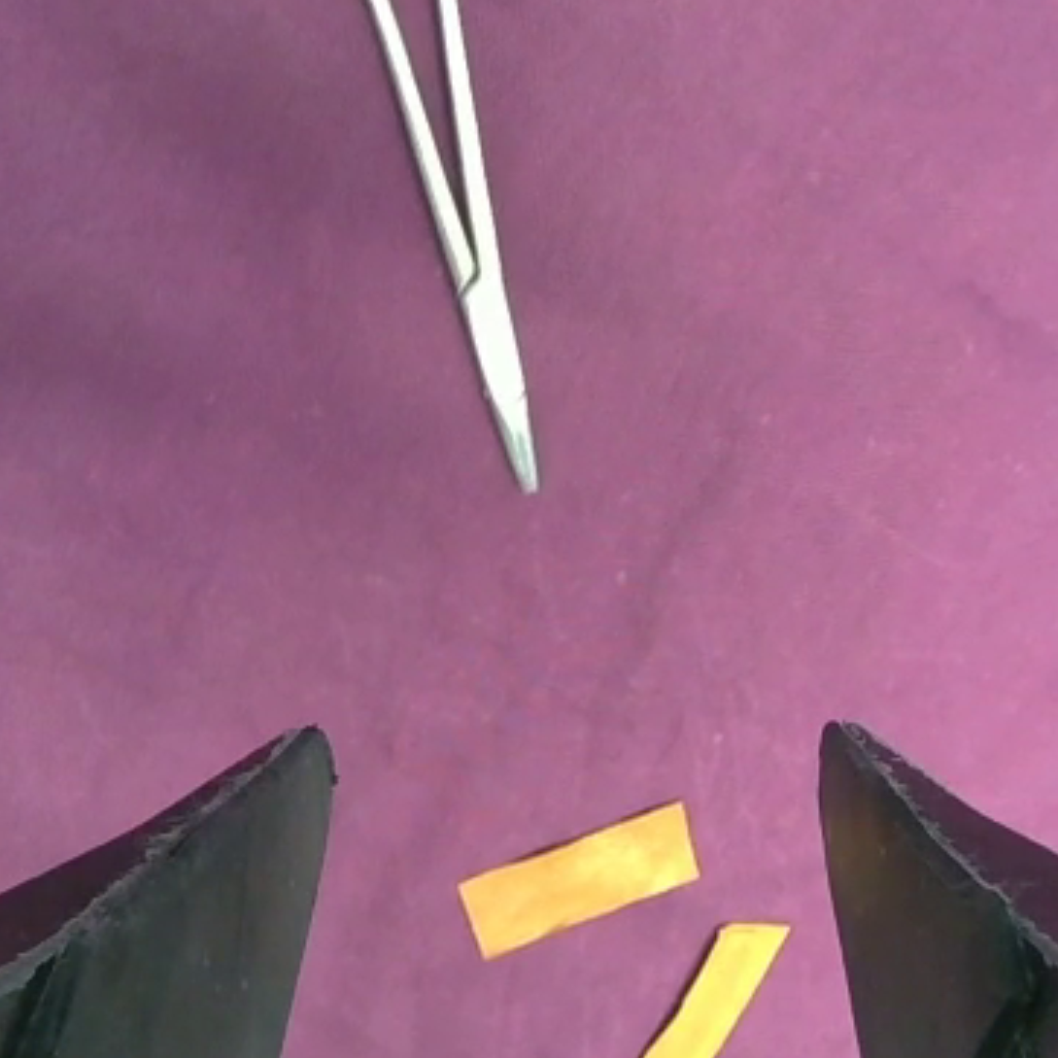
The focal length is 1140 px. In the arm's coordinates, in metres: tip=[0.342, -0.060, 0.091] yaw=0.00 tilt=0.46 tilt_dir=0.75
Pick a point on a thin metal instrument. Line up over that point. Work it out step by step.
Thin metal instrument: pixel (467, 237)
Where the gripper would land: (449, 484)
Offset right in the image ≈ 0.006 m
Offset up in the image ≈ 0.045 m
Image right, in the arm's axes = (cos(yaw), sin(yaw)) = (cos(0.00), sin(0.00)) = (1.000, 0.000)
Image up, in the arm's axes = (-sin(yaw), cos(yaw)) = (0.000, 1.000)
Move = offset right * image right + offset up * image up = 0.006 * (1.000, 0.000) + 0.045 * (0.000, 1.000) = (0.006, 0.045) m
New position = tip + move = (0.342, -0.060) + (0.006, 0.045) = (0.348, -0.015) m
Distance to move = sqrt(0.006^2 + 0.045^2) = 0.045 m
Lined up before moving (within 0.02 m)? 0.045 >= 0.02, so no
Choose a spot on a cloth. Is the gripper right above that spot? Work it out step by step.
Cloth: pixel (1033, 249)
Where the gripper would land: (449, 484)
Offset right in the image ≈ 0.122 m
Offset up in the image ≈ 0.033 m
Image right, in the arm's axes = (cos(yaw), sin(yaw)) = (cos(0.00), sin(0.00)) = (1.000, 0.000)
Image up, in the arm's axes = (-sin(yaw), cos(yaw)) = (0.000, 1.000)
Move = offset right * image right + offset up * image up = 0.122 * (1.000, 0.000) + 0.033 * (0.000, 1.000) = (0.122, 0.033) m
New position = tip + move = (0.342, -0.060) + (0.122, 0.033) = (0.464, -0.027) m
Distance to move = sqrt(0.122^2 + 0.033^2) = 0.126 m
Lined up (within 0.02 m)? 0.126 >= 0.02, so no
